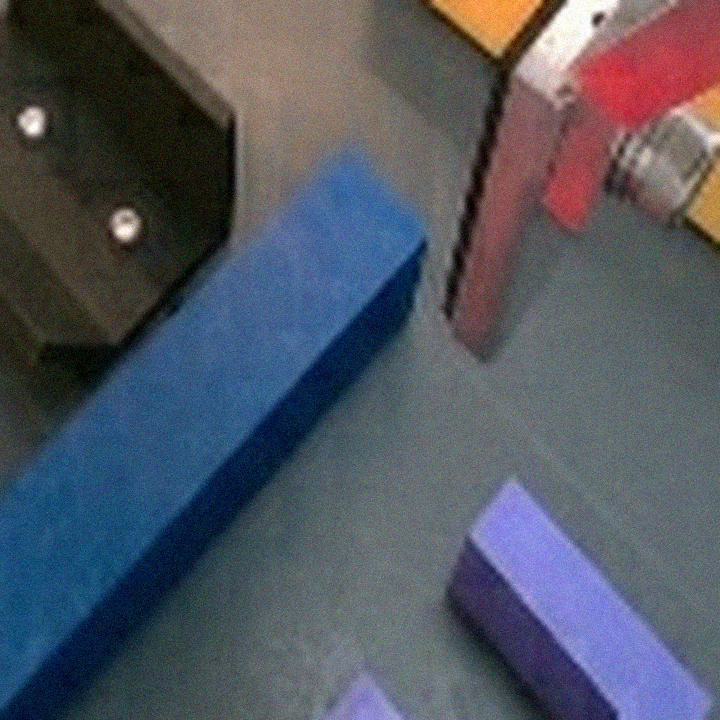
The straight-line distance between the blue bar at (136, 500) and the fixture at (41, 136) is 131 mm.
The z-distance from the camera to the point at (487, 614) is 304 mm.
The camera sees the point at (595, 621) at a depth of 285 mm.
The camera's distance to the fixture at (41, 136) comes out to 350 mm.
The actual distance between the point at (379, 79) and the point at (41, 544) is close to 201 mm.
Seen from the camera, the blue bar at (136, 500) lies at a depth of 272 mm.
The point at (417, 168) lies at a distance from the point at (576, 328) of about 72 mm.
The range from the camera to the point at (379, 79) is 393 mm.
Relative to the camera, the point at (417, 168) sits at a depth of 378 mm.
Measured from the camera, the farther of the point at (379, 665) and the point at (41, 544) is the point at (379, 665).
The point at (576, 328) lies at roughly 359 mm from the camera.
